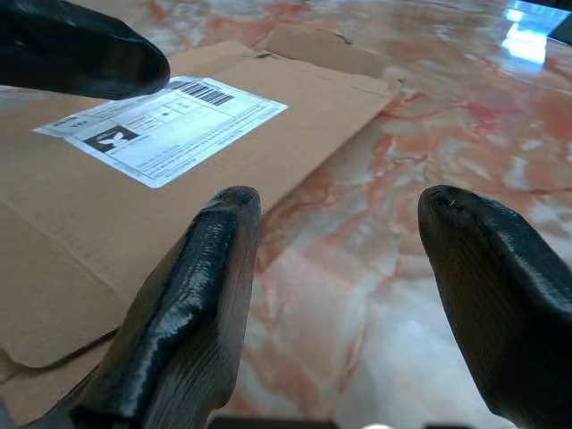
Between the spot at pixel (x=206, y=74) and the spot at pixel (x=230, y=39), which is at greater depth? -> spot at pixel (x=230, y=39)
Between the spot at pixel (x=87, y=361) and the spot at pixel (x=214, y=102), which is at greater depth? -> spot at pixel (x=214, y=102)
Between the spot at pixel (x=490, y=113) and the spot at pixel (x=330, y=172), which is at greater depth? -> spot at pixel (x=490, y=113)
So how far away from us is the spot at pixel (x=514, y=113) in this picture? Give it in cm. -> 26.7
